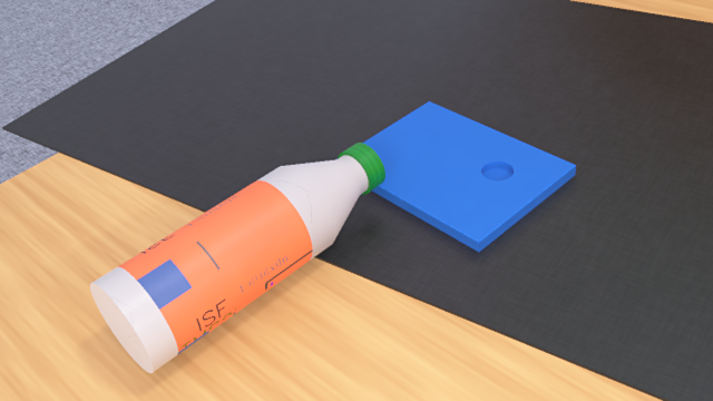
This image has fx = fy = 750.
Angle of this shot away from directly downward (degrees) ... 51 degrees
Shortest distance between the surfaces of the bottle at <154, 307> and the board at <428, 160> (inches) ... 0.3 in
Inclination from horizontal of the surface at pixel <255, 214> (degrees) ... 23 degrees
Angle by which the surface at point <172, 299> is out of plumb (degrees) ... 40 degrees
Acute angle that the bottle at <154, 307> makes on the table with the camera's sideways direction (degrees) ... 44 degrees
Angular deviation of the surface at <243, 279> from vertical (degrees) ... 13 degrees
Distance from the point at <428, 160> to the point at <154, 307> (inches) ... 8.4 in
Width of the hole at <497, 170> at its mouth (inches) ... 0.8 in
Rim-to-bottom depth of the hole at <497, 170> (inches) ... 0.2 in
